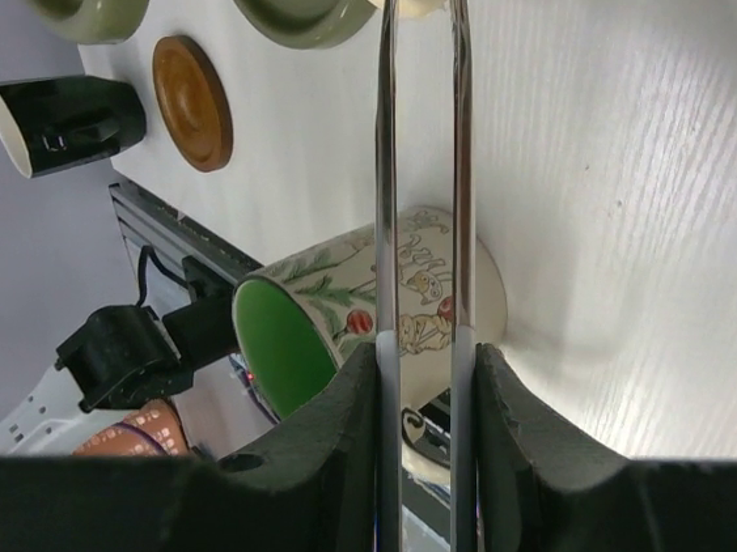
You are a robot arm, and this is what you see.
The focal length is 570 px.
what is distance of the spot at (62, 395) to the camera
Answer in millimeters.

505 mm

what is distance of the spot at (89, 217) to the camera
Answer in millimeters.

786 mm

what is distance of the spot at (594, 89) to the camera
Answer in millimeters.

220 mm

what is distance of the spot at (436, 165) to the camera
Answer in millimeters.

305 mm

